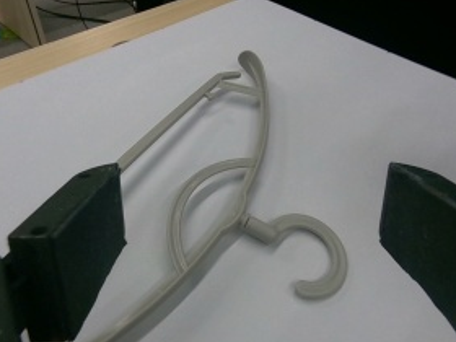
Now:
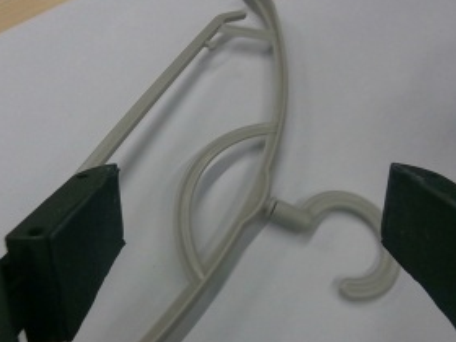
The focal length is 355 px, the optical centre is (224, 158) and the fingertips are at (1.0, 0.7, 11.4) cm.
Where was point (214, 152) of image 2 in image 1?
[203, 176]
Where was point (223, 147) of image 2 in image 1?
[212, 173]
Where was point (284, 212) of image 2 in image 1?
[255, 226]
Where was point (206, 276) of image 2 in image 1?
[188, 267]
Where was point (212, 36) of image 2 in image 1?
[211, 89]
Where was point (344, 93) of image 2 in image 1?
[315, 140]
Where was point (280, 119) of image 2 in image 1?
[260, 155]
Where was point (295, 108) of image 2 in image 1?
[273, 149]
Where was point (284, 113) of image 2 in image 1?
[263, 150]
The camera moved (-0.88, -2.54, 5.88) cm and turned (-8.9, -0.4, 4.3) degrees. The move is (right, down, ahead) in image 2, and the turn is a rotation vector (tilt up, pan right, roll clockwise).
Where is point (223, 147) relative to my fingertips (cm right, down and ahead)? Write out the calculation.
Match in image 1: (212, 173)
Lens distortion: small
Without the rotation = (212, 173) rotated by (8.9, 0.4, -4.3) degrees = (214, 119)
Shift in y = 119 − 147 = -28 px
Pixels from centre = 119 − 158 = -39 px
Depth = (focal length × move down − pixels from centre × move ahead) / shift = (355 × (-2.54) − (-39) × 5.88) / (-28) = (-901.7 − (-229.32)) / (-28) = -672.38 / (-28) = 24.0 cm
Right of the camera = (x − centre x) × depth / focal length = (223 − 224) × 24.0 / 355 = -0.1 cm
Down from the camera = (y − centre y) × depth / focal length = (147 − 158) × 24.0 / 355 = -0.7 cm
Offset = (right, down, depth) − fingertips = (-0.1, -0.7, 24.0) − (1.0, 0.7, 11.4) = (-1.1, -1.4, 12.6) cm
Between the fingers? no
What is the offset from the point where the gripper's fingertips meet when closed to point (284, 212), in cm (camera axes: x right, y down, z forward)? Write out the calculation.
Match in image 1: (255, 226)
Lens distortion: small
Without the rotation = (255, 226) rotated by (8.9, 0.4, -4.3) degrees = (260, 168)
Shift in y = 168 − 212 = -44 px
Pixels from centre = 168 − 158 = 10 px
Depth = (focal length × move down − pixels from centre × move ahead) / shift = (355 × (-2.54) − 10 × 5.88) / (-44) = (-901.7 − 58.8) / (-44) = -960.5 / (-44) = 21.8 cm
Right of the camera = (x − centre x) × depth / focal length = (284 − 224) × 21.8 / 355 = 3.7 cm
Down from the camera = (y − centre y) × depth / focal length = (212 − 158) × 21.8 / 355 = 3.3 cm
Offset = (right, down, depth) − fingertips = (3.7, 3.3, 21.8) − (1.0, 0.7, 11.4) = (2.7, 2.6, 10.4) cm
Between the fingers? no
